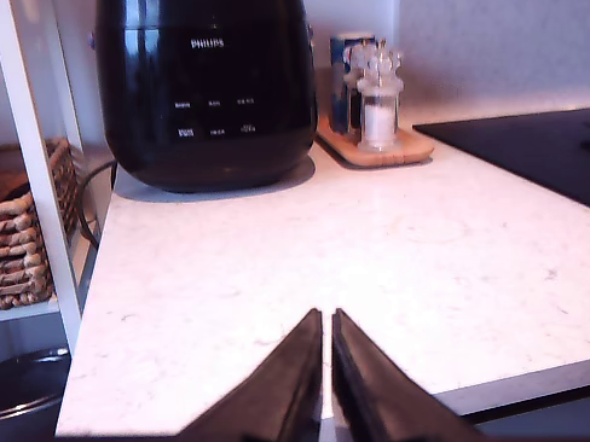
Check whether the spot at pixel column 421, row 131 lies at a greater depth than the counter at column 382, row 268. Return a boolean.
true
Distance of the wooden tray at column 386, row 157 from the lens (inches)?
27 inches
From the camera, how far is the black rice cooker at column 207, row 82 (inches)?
22 inches
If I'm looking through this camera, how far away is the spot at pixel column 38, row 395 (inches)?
31 inches
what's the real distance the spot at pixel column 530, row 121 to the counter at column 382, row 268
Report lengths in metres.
0.65 metres
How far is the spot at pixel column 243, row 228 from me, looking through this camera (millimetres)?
527 millimetres
